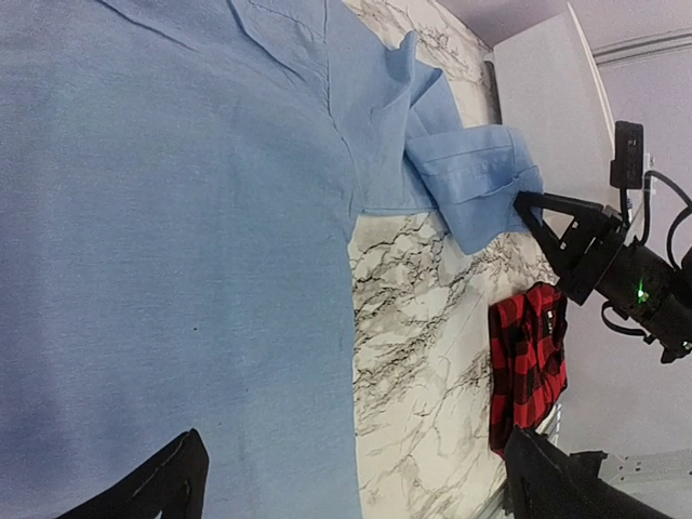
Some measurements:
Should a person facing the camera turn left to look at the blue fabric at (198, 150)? No.
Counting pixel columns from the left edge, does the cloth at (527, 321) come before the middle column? No.
